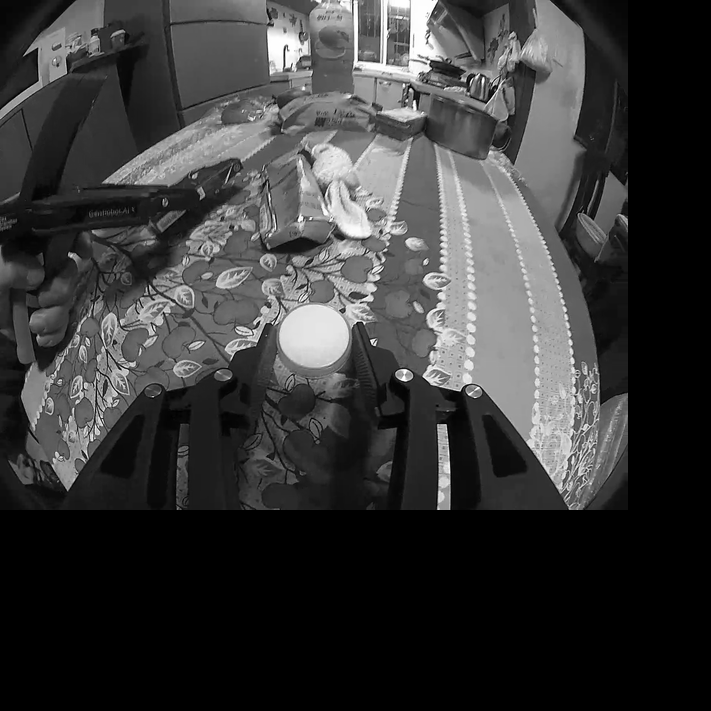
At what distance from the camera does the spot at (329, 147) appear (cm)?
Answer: 20.6 centimetres
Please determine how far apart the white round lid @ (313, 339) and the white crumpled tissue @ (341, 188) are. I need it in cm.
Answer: 13.3 centimetres
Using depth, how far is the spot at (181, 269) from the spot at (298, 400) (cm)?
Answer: 12.9 centimetres
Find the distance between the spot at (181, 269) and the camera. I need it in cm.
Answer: 16.7 centimetres
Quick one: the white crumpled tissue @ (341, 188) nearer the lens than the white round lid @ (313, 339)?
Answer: No
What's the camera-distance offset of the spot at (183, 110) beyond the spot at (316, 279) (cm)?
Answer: 44.6 centimetres
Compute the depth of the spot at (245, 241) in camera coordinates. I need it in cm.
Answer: 18.6 centimetres
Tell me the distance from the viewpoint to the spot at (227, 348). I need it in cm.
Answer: 12.7 centimetres
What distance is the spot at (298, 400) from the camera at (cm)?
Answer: 10.8 centimetres
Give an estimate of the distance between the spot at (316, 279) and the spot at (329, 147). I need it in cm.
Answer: 13.0 centimetres
